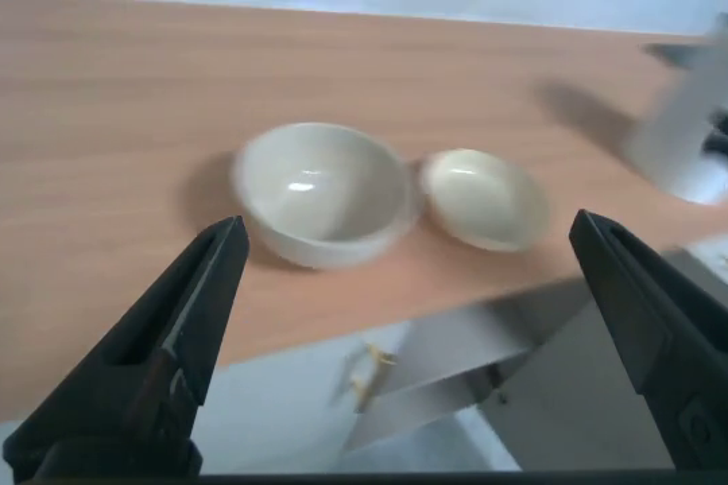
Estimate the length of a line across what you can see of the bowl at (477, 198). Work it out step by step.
True span ≈ 14.2 cm
Edge pixels: (421, 175), (547, 226)
Span in the image = √((547 − 421)² + (226 − 175)²) = 136 px
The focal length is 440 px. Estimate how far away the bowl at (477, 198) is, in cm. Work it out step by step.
Distance from the camera = focal length × true span ÷ span in the image = 440 × 14.2 ÷ 136 = 45.9 cm
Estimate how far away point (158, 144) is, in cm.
40.8
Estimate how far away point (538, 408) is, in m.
0.844
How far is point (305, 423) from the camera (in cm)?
51.7
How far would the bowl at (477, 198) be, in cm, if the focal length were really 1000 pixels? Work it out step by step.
Distance from the camera = focal length × true span ÷ span in the image = 1000 × 14.2 ÷ 136 = 104.4 cm
